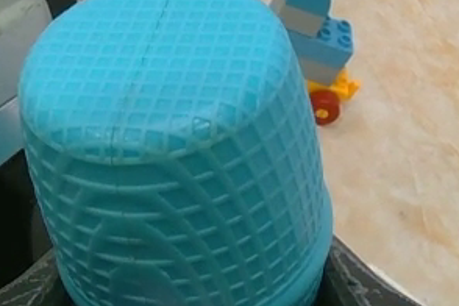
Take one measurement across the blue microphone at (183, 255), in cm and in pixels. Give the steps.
Actual size ≈ 4.2 cm
Opposite edges: (62, 280), (331, 226)
Size in the image = √((331 − 62)² + (280 − 226)²) = 274 px
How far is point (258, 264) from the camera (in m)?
0.094
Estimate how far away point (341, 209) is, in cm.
48.1
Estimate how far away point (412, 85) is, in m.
0.597
